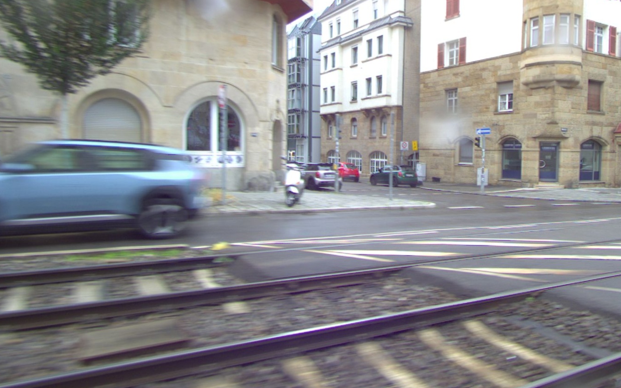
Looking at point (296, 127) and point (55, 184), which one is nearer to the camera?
point (55, 184)

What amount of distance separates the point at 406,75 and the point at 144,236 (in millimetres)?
32072

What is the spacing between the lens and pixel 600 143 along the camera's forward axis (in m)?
25.8

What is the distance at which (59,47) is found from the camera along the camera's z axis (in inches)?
419

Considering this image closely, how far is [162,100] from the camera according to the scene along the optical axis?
15.0 m

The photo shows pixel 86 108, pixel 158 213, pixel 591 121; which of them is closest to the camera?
pixel 158 213

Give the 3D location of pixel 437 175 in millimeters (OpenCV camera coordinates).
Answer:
(9170, -1310, 32057)

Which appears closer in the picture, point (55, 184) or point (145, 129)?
point (55, 184)

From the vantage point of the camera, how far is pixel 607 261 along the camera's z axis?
6.19 metres

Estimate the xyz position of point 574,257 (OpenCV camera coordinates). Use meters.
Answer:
(3.94, 0.92, 6.48)

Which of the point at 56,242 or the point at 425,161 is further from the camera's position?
the point at 425,161

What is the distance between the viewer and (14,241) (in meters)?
7.06

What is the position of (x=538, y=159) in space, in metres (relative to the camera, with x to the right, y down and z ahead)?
(13.26, -1.89, 25.16)

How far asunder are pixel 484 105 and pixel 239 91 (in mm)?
17790

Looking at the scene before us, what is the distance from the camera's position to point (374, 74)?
124 feet

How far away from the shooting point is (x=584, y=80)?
2449cm

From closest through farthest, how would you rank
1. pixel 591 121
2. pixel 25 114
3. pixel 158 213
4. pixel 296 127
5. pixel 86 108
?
pixel 158 213 → pixel 25 114 → pixel 86 108 → pixel 591 121 → pixel 296 127

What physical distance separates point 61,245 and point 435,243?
222 inches

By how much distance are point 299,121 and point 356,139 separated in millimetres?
12408

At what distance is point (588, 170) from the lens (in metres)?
26.0

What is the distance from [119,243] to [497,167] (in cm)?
2499

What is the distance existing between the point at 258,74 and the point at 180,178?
911 centimetres

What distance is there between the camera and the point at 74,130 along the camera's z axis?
1431cm
